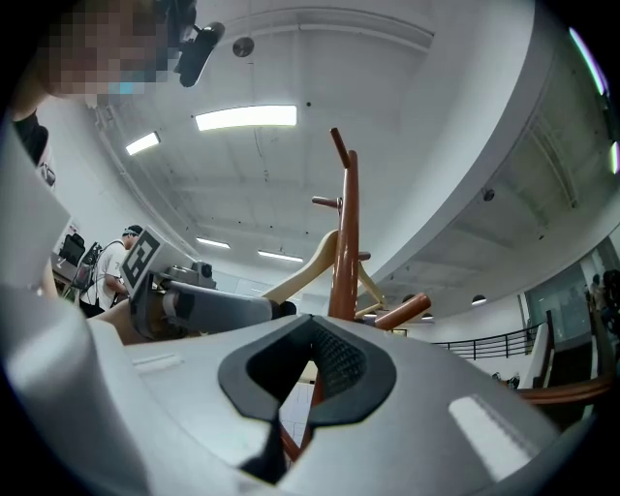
> Pixel (x=298, y=167) or pixel (x=288, y=324), which one's closer?
pixel (x=288, y=324)
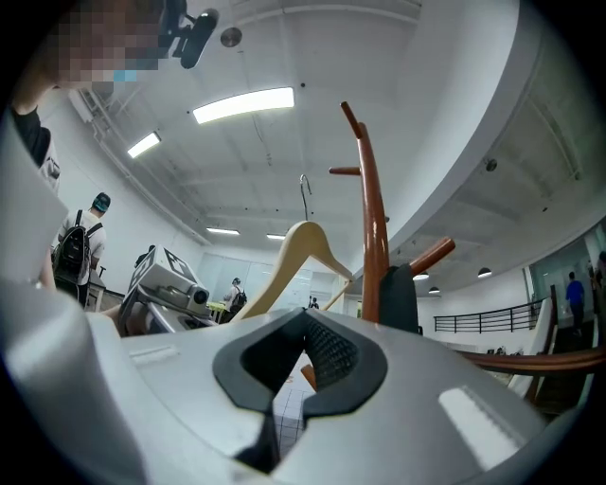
> Pixel (x=420, y=223) or the rack near (x=370, y=218), which one's closer?
the rack near (x=370, y=218)
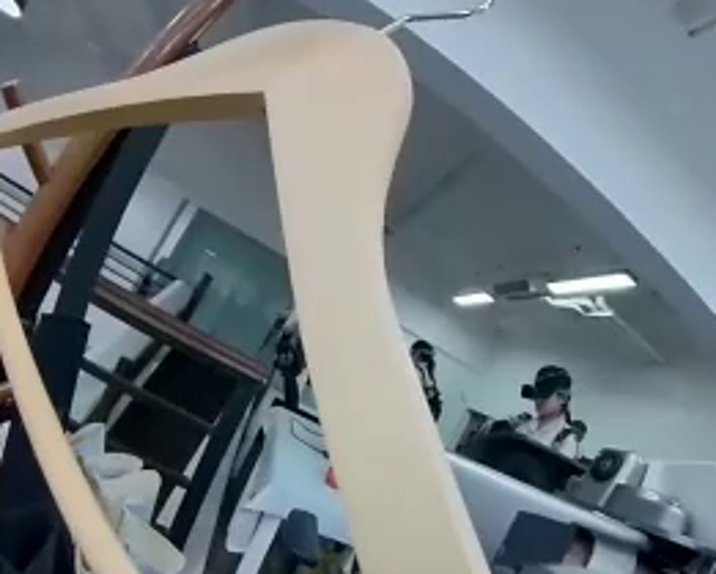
> Pixel (x=198, y=284) or pixel (x=261, y=72), which one's closer?
pixel (x=261, y=72)
